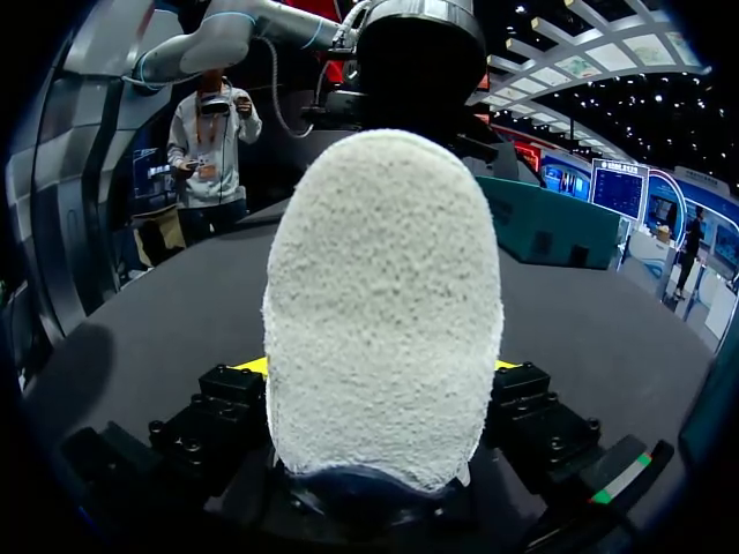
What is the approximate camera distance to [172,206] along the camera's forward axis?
1364 millimetres

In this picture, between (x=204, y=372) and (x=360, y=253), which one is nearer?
(x=360, y=253)

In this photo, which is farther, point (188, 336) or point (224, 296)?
point (224, 296)

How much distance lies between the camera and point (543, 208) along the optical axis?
343mm

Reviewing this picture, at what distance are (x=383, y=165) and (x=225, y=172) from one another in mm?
1286

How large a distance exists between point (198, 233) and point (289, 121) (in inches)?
71.61

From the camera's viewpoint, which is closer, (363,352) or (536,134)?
(363,352)

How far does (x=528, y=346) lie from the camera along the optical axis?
0.181 m

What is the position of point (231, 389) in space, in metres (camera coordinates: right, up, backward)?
(-0.046, -0.040, -0.063)

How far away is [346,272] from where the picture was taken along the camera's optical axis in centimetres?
5.2

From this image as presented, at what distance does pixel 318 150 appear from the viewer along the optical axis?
91.35 inches

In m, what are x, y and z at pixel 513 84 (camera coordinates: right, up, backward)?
(3.862, 4.975, -4.456)

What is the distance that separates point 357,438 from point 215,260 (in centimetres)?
36.6

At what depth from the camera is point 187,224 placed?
1010 millimetres

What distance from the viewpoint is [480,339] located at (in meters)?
0.054

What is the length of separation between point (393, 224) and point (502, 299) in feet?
0.866

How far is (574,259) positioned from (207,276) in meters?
0.643

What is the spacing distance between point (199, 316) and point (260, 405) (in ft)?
0.583

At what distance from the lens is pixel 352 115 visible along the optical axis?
13.5cm

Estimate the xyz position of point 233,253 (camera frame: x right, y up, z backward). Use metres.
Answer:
(-0.223, 0.021, -0.350)

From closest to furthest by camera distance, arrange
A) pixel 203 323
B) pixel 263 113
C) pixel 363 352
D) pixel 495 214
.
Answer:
pixel 363 352
pixel 203 323
pixel 495 214
pixel 263 113

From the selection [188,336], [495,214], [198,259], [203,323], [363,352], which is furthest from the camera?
[495,214]

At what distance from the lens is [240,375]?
72 millimetres
